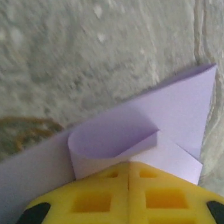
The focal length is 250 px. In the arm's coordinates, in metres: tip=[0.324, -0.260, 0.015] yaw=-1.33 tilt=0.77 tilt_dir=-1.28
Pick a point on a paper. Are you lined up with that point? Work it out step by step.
Paper: at (113, 142)
Where the gripper would land if it went straight down: (123, 173)
Error right in the image: about -0.005 m
Error up in the image: about 0.018 m
Image right, in the arm's axes = (cos(yaw), sin(yaw)) = (cos(-1.33), sin(-1.33)) = (0.238, -0.971)
Image up, in the arm's axes = (-sin(yaw), cos(yaw)) = (0.971, 0.238)
Move = error right * image right + error up * image up = -0.005 * (0.238, -0.971) + 0.018 * (0.971, 0.238) = (0.016, 0.009) m
Target = tip + move = (0.324, -0.260) + (0.016, 0.009) = (0.340, -0.251) m
Length of the move = sqrt(0.016^2 + 0.009^2) = 0.018 m
Lined up (within 0.02 m)? 0.018 < 0.02, so yes
